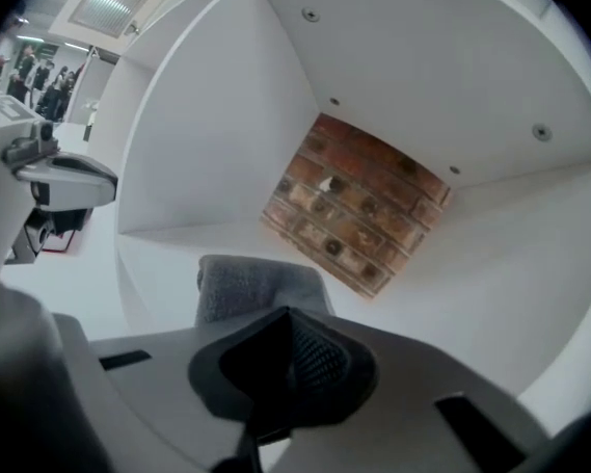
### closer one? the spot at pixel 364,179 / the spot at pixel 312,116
spot at pixel 312,116

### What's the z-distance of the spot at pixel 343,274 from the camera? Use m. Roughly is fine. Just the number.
0.35

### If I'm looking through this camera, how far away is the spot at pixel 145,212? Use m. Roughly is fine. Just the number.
0.10

